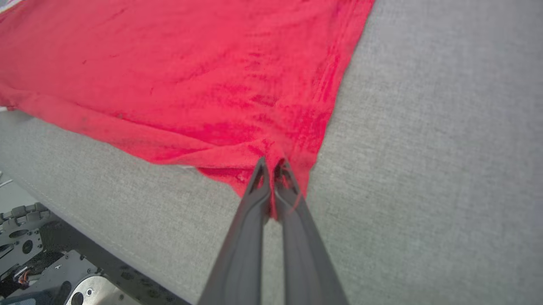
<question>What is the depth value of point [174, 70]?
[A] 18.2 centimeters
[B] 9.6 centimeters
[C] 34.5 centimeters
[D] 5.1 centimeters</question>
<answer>A</answer>
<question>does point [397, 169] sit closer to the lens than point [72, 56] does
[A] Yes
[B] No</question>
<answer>A</answer>
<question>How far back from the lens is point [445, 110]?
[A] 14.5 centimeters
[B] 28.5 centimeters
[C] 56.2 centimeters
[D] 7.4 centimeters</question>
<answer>A</answer>
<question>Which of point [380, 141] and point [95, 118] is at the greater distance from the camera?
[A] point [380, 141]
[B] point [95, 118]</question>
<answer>B</answer>
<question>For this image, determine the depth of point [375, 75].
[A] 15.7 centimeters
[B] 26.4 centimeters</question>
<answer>A</answer>
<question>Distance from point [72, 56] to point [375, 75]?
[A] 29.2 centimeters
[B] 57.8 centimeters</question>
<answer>A</answer>
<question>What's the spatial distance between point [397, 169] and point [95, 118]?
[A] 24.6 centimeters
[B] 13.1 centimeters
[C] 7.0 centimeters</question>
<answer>A</answer>
